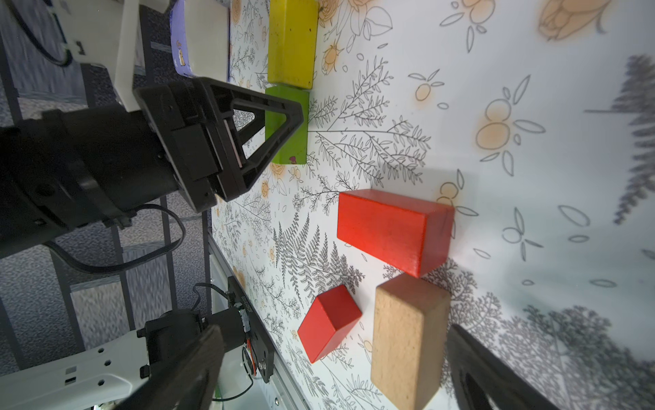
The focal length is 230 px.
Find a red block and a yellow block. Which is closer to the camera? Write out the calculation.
Red block: at (396, 227), depth ≈ 11.3 cm
Yellow block: at (294, 14), depth ≈ 17.5 cm
Depths: 11.3 < 17.5
Closer to the camera: red block
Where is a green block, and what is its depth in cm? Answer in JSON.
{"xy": [292, 154], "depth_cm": 21.1}
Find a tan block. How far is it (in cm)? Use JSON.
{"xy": [412, 303], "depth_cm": 11.3}
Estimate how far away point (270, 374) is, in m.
0.35
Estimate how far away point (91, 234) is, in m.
0.48
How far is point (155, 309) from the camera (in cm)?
59.9
